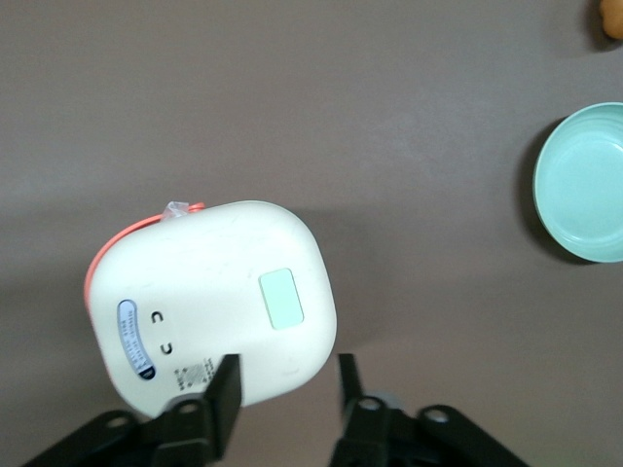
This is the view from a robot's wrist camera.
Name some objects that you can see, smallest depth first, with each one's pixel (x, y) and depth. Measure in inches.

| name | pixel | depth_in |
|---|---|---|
| white rounded plastic device | [172, 298] | 11.1 |
| mint green bowl | [578, 183] | 18.8 |

